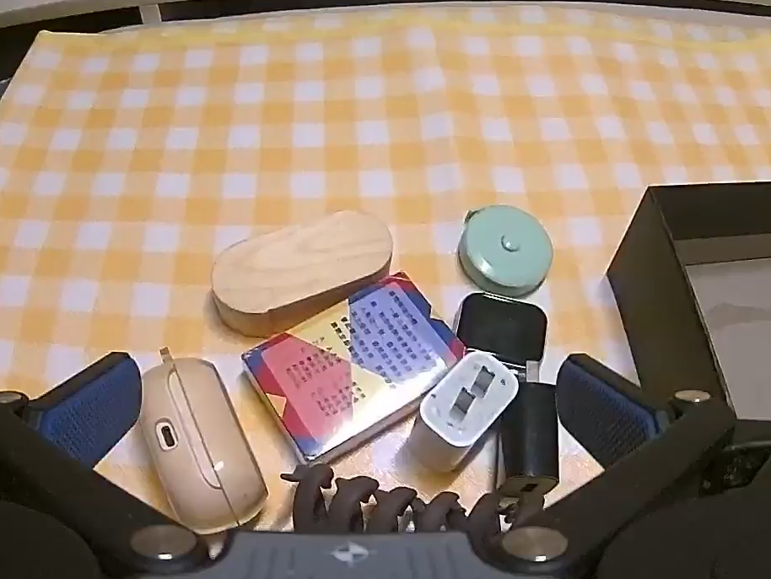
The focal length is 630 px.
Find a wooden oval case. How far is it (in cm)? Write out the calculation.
Pixel: (301, 271)
Edge pixels: (215, 305), (391, 233)
Apparent size = sqrt((391 - 215)^2 + (305 - 233)^2) = 190 px
Physical size: about 9.3 cm
Depth = focal length * physical size / apparent size = 630 * 9.3 / 190 = 30.8 cm
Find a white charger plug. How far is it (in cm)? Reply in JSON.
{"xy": [464, 410], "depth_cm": 23.7}
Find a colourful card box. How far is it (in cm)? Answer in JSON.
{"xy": [358, 365], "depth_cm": 27.3}
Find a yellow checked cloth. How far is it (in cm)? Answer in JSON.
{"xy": [266, 119], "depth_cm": 39.4}
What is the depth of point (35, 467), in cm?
7.2
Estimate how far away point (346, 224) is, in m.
0.32
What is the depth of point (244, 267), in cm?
30.0
